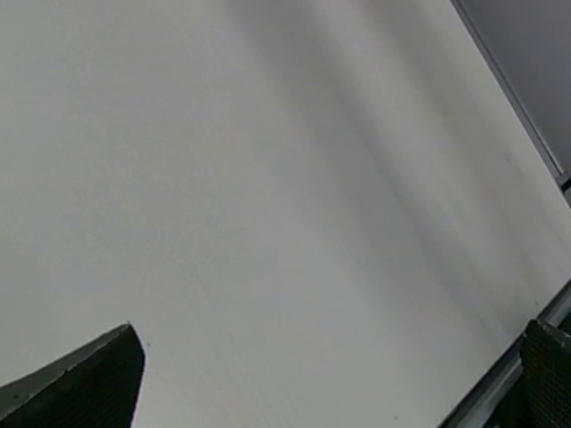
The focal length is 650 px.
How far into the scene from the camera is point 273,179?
43.2 centimetres

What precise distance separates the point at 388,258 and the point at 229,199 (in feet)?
0.44

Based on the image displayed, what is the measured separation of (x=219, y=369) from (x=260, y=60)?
229 mm

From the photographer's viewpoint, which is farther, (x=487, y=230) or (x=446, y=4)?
(x=446, y=4)

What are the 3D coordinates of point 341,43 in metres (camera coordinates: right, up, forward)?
(0.047, 0.139, 0.540)

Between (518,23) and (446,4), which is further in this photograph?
(518,23)

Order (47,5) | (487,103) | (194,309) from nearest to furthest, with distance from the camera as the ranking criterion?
(194,309), (47,5), (487,103)

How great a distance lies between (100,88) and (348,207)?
18.4 cm

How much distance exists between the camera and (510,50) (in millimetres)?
768

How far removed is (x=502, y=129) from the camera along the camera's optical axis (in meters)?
0.65

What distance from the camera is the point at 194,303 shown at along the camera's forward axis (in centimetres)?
35.9

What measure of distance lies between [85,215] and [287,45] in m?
0.23

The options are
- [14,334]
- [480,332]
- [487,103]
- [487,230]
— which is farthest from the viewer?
[487,103]

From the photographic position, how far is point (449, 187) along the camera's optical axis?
0.55 metres

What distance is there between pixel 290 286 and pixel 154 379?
11.0 cm

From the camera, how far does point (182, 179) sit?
38.9 centimetres

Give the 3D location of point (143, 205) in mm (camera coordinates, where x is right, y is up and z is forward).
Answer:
(-78, 4, 365)

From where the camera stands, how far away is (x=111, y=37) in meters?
0.40

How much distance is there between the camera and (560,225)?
646 mm

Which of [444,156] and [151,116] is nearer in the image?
[151,116]

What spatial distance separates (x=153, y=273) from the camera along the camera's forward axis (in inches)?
13.82

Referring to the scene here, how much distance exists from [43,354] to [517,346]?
377mm

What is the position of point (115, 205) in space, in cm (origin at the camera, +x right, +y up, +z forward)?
(-9.1, 0.4, 35.5)
